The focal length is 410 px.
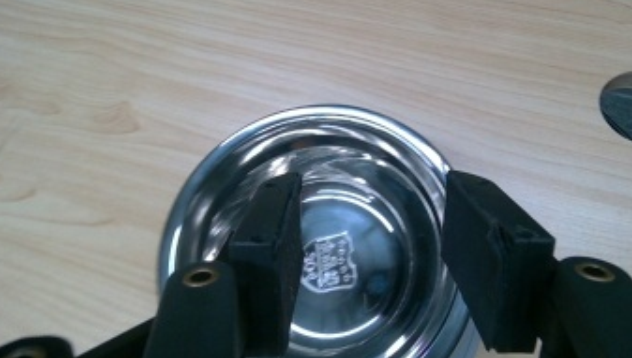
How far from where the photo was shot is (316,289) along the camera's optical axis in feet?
0.648

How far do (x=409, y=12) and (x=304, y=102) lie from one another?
98mm

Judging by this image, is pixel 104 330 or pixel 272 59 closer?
pixel 104 330

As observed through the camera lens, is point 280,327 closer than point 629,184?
Yes

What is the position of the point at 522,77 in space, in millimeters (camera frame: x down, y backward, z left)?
(-62, -240, -126)

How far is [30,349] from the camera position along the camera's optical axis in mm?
61

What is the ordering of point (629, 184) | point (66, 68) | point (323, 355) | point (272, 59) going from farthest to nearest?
point (66, 68) > point (272, 59) > point (629, 184) > point (323, 355)

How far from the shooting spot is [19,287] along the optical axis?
0.250m

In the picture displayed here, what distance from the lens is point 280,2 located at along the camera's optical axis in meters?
0.300

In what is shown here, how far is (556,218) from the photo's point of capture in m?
0.205

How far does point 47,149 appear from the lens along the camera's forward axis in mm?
286

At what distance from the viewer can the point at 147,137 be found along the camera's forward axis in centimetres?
27.4

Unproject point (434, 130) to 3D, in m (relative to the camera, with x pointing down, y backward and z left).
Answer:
(-0.029, -0.238, -0.070)

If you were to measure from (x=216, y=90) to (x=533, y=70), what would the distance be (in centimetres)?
20.4

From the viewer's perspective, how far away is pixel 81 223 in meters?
0.258

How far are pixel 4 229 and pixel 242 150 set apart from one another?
17.8 centimetres

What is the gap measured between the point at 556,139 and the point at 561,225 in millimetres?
51

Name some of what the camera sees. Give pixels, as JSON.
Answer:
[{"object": "bowl", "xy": [357, 184]}]
